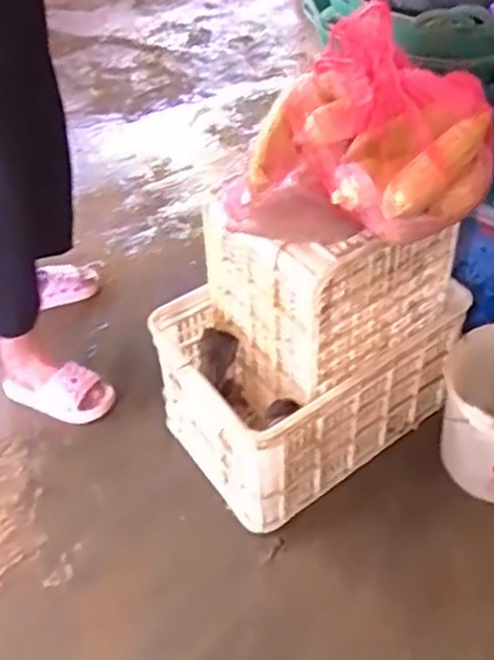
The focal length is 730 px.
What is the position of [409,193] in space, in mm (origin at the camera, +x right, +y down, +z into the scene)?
(221, -185, 958)

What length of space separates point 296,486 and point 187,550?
0.216 meters

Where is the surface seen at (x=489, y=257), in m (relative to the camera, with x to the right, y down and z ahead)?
(0.456, -0.134, 1.328)

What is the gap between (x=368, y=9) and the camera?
1133 mm

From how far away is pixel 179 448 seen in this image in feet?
4.905

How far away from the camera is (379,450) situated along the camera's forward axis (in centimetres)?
144.5

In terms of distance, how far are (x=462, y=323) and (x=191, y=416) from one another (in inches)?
21.28

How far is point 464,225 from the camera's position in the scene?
4.316 feet

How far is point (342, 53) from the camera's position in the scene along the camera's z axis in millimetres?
1138

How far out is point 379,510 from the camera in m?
1.346

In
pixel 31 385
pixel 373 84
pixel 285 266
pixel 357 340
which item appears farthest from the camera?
pixel 31 385

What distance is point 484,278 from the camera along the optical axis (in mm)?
1350

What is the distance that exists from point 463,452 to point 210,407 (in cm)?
46.4

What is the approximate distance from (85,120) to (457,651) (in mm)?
1945

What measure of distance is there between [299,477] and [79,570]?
0.402 metres

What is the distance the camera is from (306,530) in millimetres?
1354

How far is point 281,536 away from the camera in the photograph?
1.369m

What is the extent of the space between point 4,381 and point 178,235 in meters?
0.619

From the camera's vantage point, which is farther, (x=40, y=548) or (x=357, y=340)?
(x=40, y=548)

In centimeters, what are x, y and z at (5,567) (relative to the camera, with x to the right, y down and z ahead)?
(-40.1, 39.1, 136.2)

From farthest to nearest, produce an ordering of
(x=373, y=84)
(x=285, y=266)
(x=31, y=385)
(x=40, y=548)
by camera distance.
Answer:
(x=31, y=385)
(x=40, y=548)
(x=285, y=266)
(x=373, y=84)

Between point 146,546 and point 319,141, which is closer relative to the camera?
point 319,141

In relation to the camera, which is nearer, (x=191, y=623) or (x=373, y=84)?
(x=373, y=84)
